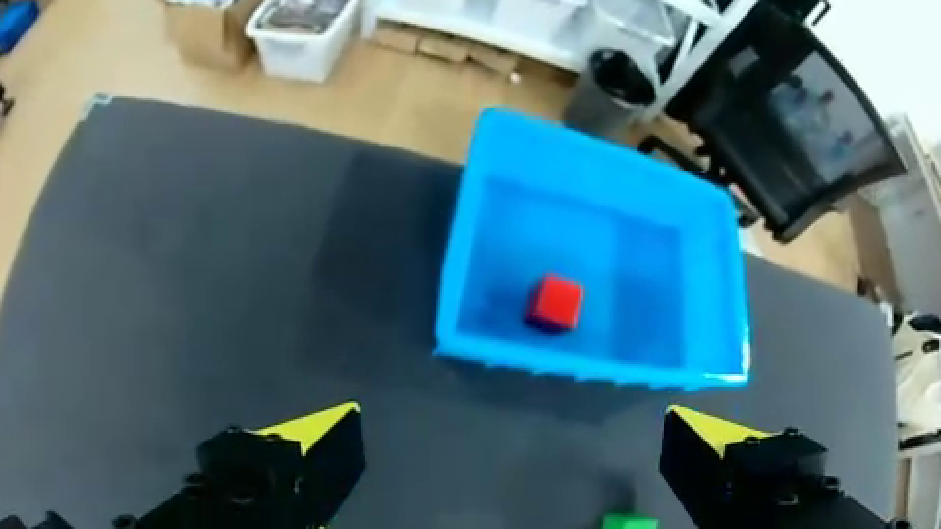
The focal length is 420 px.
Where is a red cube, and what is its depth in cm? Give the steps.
Position in the image: (553, 301)
Edge pixels: (545, 332), (563, 280)
Span in pixels = √((563 − 545)² + (332 − 280)²) = 55 px
Actual span ≈ 3.9 cm
Depth = focal length × actual span ÷ span in pixels = 420 × 3.9 ÷ 55 = 29.8 cm
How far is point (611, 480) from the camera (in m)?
0.276
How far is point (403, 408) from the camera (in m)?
0.252
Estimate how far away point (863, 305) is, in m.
0.490
